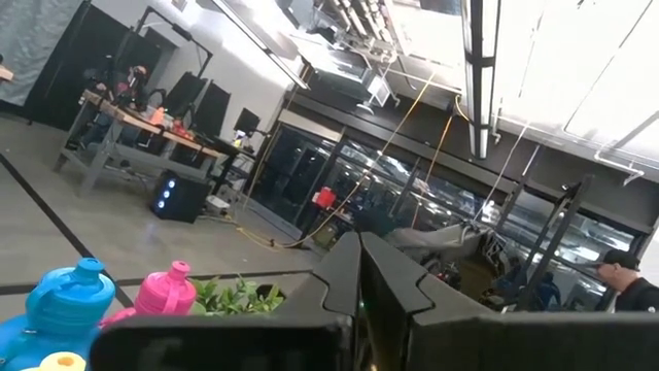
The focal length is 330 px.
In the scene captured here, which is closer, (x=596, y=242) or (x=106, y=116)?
(x=106, y=116)

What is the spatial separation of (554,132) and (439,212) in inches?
65.27

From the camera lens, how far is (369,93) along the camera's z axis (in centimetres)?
473.7

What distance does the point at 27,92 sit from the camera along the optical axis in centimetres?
351.2

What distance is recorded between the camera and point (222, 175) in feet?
15.053

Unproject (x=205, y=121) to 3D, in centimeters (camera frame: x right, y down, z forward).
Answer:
(-148.8, -79.9, 392.2)

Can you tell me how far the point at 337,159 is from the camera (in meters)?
5.028

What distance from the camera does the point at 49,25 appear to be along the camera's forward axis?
3457 mm

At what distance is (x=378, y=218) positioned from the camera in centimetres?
466.7

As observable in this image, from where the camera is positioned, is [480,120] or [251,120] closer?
[480,120]

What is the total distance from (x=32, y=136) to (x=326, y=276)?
15.657ft

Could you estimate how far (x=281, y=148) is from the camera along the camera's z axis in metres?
5.347

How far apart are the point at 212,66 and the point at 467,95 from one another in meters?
3.251

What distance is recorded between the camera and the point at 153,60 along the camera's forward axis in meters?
3.729

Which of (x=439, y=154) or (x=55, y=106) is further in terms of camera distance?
(x=439, y=154)

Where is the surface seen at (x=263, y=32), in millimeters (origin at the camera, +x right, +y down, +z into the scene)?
(-874, -1994, 4234)

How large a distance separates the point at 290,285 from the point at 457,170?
266.2 cm

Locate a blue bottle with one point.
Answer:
(61,303)
